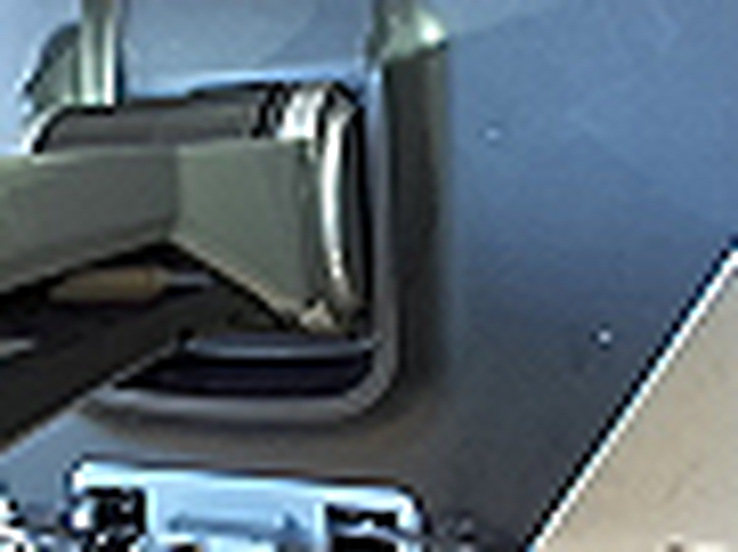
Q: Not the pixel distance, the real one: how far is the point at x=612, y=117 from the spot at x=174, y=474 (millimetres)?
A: 341
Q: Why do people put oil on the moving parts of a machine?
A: Oil reduces friction so the parts move smoothly and wear out more slowly.
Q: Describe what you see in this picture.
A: A blurry close-up shows a grey-green angular part in front of a rounded rectangular frame on a blue-grey surface, with a pale blue piece at the bottom and a tan area in the lower right corner.
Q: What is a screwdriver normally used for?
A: Turning screws
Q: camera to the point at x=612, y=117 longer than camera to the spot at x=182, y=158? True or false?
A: True
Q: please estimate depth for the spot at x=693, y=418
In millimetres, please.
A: 661
